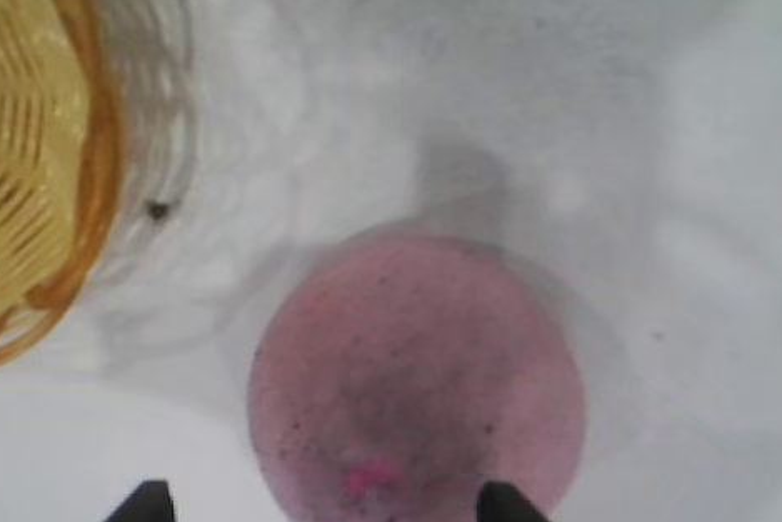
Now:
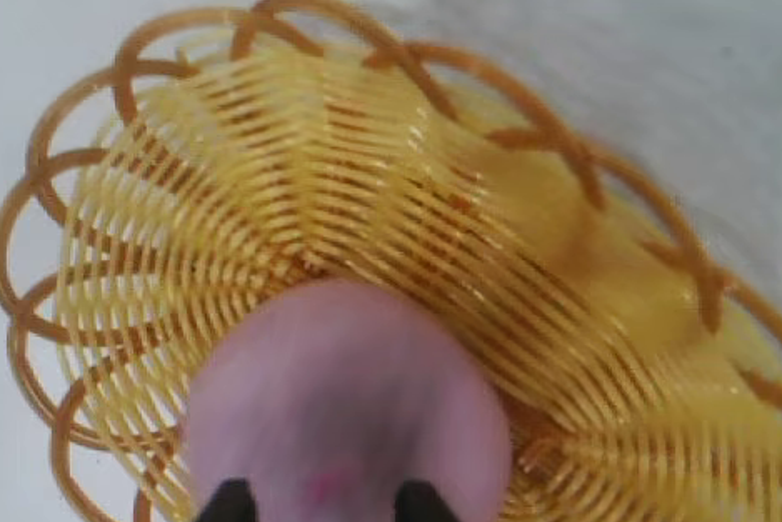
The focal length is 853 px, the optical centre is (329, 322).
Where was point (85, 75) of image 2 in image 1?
out of view
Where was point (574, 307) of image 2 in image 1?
out of view
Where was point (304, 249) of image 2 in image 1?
out of view
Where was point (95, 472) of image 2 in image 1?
out of view
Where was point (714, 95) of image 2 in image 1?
out of view
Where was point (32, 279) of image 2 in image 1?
out of view
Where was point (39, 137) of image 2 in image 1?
out of view
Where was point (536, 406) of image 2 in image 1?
out of view
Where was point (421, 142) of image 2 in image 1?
out of view
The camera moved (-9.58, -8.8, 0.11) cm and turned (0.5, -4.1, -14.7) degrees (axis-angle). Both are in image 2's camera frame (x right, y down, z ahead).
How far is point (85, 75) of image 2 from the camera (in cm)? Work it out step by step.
Same point in image 1: out of view, so can't triangulate
Depth by eye ≈ 20.0 cm
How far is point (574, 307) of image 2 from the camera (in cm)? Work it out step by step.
Same point in image 1: out of view, so can't triangulate
Depth by eye ≈ 16.1 cm
